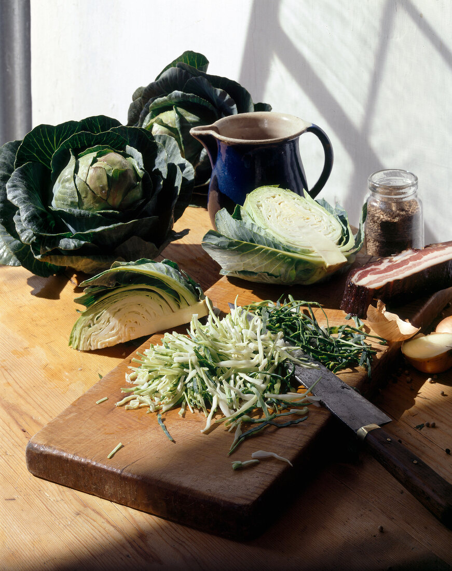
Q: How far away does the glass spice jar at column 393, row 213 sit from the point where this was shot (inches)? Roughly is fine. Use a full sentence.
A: From where the picture was taken, the glass spice jar at column 393, row 213 is about 40 inches away.
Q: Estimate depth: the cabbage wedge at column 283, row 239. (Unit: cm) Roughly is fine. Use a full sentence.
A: Looking through the camera, the cabbage wedge at column 283, row 239 is about 97 centimeters away.
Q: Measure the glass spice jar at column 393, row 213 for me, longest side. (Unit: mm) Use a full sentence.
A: Tip to tip, the glass spice jar at column 393, row 213 measures about 109 millimeters.
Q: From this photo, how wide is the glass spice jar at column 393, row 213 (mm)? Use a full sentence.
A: The real-world width of the glass spice jar at column 393, row 213 is close to 70 millimeters.
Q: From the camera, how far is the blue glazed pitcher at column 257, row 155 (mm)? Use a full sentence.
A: The depth of the blue glazed pitcher at column 257, row 155 is 1014 millimeters.
